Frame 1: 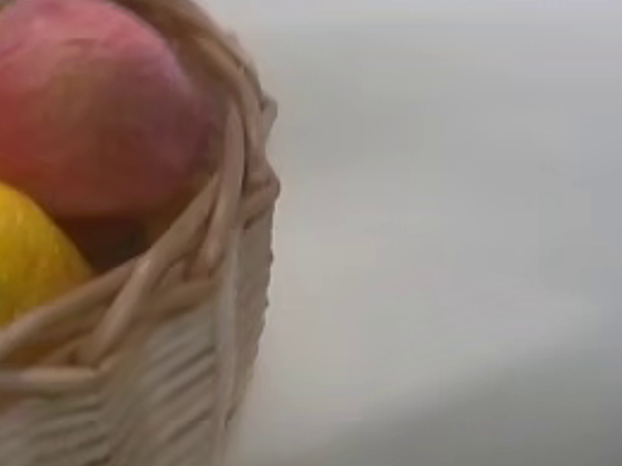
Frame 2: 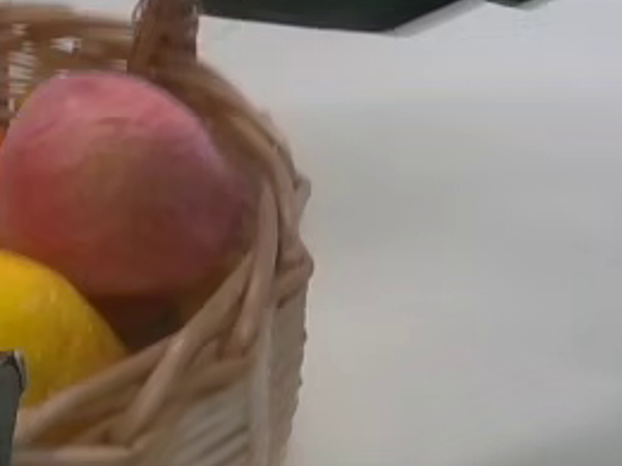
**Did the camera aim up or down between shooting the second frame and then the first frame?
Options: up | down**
down

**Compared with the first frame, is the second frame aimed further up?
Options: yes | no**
yes

